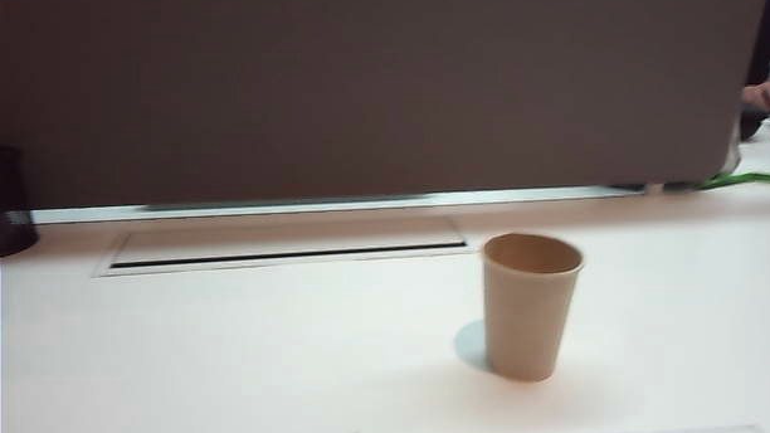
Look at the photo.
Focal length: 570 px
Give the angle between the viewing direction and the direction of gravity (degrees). 69
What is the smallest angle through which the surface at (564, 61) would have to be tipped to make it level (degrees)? 88
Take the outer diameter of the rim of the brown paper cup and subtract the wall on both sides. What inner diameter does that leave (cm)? 7.1
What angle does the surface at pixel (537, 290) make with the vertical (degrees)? 11
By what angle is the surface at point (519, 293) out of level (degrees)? 80
